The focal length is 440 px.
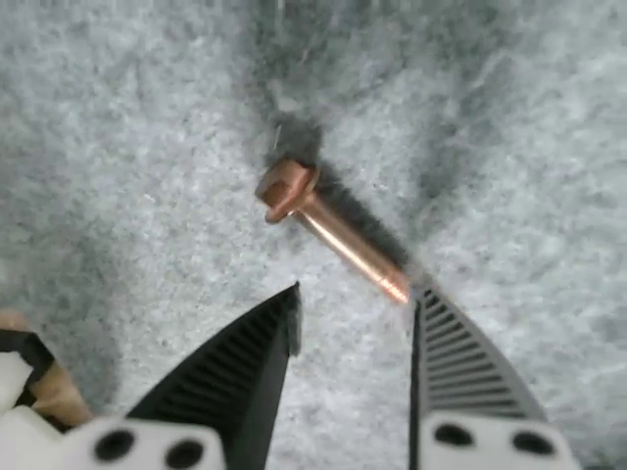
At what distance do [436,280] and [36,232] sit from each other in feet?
0.415

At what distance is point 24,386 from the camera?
170 millimetres

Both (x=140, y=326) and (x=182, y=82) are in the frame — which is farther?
(x=140, y=326)

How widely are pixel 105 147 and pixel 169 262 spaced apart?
39 millimetres

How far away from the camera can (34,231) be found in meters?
0.139

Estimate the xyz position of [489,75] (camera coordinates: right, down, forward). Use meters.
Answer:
(0.044, -0.040, 0.111)

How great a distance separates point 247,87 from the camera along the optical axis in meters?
0.115

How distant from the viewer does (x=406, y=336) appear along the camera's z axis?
151mm

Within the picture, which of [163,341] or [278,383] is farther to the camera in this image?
[163,341]

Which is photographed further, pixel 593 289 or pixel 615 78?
pixel 593 289

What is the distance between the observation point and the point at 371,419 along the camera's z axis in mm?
170

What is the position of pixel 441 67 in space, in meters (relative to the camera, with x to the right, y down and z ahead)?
(0.032, -0.042, 0.111)

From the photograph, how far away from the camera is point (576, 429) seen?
168 mm

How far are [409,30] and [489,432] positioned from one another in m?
0.089

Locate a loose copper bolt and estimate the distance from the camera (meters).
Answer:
(328, 230), 0.128 meters

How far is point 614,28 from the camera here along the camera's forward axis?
0.105m

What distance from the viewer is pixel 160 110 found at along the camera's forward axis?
119 mm
